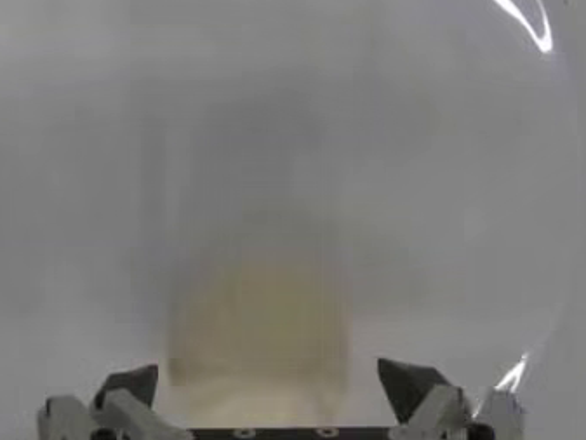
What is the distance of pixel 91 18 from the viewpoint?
0.221 meters

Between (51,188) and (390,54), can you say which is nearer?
(51,188)

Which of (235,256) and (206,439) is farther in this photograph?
(235,256)

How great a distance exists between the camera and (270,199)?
0.823ft

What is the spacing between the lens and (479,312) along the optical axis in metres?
0.289

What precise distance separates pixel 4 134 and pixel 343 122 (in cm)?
14.2

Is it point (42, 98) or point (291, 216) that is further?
point (291, 216)

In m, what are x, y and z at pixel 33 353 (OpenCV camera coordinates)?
(-0.104, 0.053, 0.218)

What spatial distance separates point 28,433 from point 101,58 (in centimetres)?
15.3

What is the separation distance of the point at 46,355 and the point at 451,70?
8.44 inches

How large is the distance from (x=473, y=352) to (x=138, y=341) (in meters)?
0.166

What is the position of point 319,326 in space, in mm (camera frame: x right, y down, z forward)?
(11, 49, 261)

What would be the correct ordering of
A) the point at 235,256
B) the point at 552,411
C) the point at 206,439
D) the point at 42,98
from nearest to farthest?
1. the point at 206,439
2. the point at 42,98
3. the point at 235,256
4. the point at 552,411

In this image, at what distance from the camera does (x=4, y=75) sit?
8.28 inches

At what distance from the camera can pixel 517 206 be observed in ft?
0.934

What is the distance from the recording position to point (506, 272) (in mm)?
289

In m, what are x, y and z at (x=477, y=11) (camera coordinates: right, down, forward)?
(0.082, -0.093, 0.264)

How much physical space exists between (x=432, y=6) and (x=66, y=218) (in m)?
0.181

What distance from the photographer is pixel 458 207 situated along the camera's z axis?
0.915 ft

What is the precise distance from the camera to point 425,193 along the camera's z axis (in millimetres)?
274

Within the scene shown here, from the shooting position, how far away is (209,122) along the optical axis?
0.240 metres

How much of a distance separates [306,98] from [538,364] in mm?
179

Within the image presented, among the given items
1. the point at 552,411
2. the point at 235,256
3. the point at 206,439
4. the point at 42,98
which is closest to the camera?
the point at 206,439
